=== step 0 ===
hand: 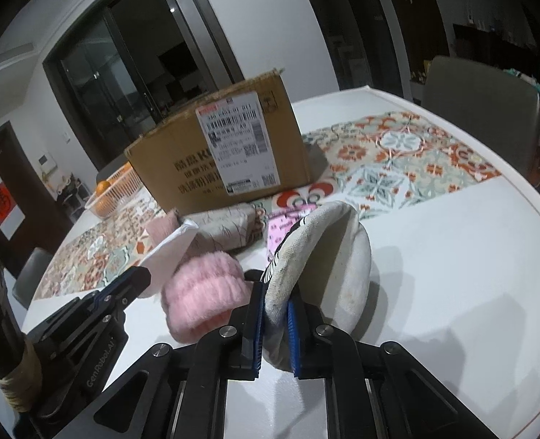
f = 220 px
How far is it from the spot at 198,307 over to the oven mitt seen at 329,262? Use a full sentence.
From the spot at 198,307 to the oven mitt seen at 329,262 it is 0.101 m.
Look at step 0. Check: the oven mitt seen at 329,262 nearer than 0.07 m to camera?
nope
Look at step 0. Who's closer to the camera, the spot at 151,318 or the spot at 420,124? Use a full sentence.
From the camera's viewpoint, the closer of the spot at 151,318 and the spot at 420,124 is the spot at 151,318.
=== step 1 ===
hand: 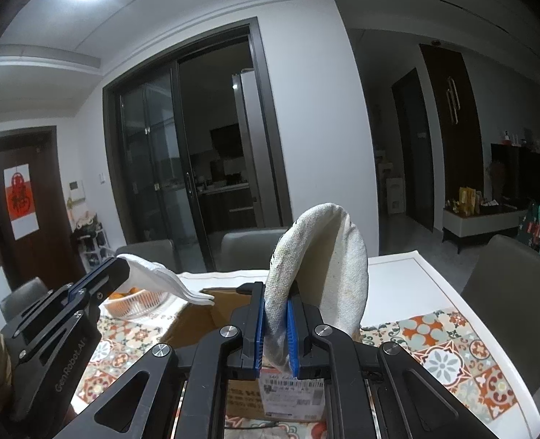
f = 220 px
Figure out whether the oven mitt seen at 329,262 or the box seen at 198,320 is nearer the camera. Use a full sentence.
In the depth comparison of the box seen at 198,320 and the oven mitt seen at 329,262, the closer one is the oven mitt.
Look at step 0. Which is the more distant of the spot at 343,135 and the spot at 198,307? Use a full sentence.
Comparing the spot at 343,135 with the spot at 198,307, the object at greater depth is the spot at 343,135.
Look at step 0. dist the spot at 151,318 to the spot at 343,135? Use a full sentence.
The distance separating the spot at 151,318 and the spot at 343,135 is roughly 0.420 m.
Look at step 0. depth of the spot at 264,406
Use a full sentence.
From where the picture was taken, the spot at 264,406 is about 0.122 m away.
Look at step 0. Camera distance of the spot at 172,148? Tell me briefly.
The spot at 172,148 is at a depth of 0.255 m.
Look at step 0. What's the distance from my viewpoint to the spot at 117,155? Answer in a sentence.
The distance from the camera to the spot at 117,155 comes out to 1.690 m.
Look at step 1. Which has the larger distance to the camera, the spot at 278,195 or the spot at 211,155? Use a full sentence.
Of the spot at 278,195 and the spot at 211,155, the one farther from the camera is the spot at 211,155.
